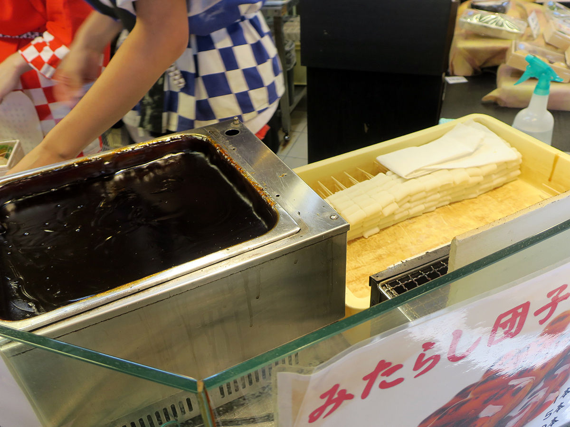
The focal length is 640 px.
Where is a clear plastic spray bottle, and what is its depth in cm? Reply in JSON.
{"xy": [537, 102], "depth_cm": 155.3}
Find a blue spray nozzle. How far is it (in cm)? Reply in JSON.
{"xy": [539, 74], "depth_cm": 152.2}
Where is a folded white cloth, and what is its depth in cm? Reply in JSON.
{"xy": [450, 152], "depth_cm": 146.8}
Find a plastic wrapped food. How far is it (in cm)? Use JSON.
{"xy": [492, 23], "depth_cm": 212.9}
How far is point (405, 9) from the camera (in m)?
1.742
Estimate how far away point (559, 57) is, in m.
1.990
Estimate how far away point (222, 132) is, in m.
1.268
